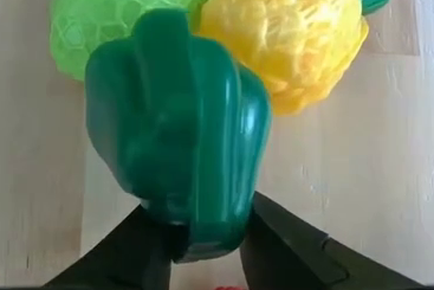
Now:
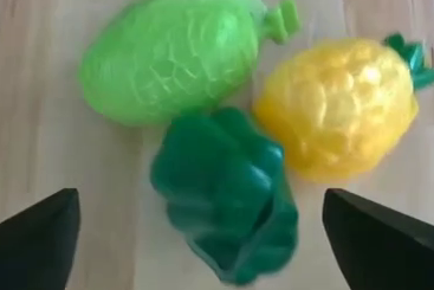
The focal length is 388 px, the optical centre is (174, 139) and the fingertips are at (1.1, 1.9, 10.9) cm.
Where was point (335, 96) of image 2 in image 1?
[276, 11]
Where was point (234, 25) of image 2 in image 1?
out of view
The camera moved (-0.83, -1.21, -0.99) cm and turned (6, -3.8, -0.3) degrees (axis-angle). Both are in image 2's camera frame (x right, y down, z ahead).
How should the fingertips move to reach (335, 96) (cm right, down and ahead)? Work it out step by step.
In image 1: (276, 11)
Lens distortion: small
With the camera's turn undone = (276, 11) rotated by (-6, 3.8, 0.3) degrees = (301, 53)
Shift in y = 53 - 96 = -43 px
Pixels from centre = 53 - 139 = -86 px
Depth = (focal length * move down - pixels from centre * move ahead) / shift = (388 * (-1.21) - (-86) * (-0.99)) / (-43) = (-469.48 - 85.14) / (-43) = -554.62 / (-43) = 12.9 cm
Right of the camera = (x - centre x) * depth / focal length = (335 - 174) * 12.9 / 388 = 5.4 cm
Down from the camera = (y - centre y) * depth / focal length = (96 - 139) * 12.9 / 388 = -1.4 cm
From the fingertips = (right, down, depth) - fingertips = (5.4, -1.4, 12.9) - (1.1, 1.9, 10.9) = (4.3, -3.3, 2.0) cm
Would the fingertips close on that exact spot? no
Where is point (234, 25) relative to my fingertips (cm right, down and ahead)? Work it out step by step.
In image 1: out of view, so can't triangulate
Estimated depth ≈ 13.1 cm
Right of the camera = (x - centre x) * depth / focal length = (234 - 174) * 13.1 / 388 = 2.0 cm
Down from the camera = (y - centre y) * depth / focal length = (25 - 139) * 13.1 / 388 = -3.8 cm
From the fingertips = (right, down, depth) - fingertips = (2.0, -3.8, 13.1) - (1.1, 1.9, 10.9) = (0.9, -5.7, 2.2) cm
Would the fingertips close on that exact spot? no
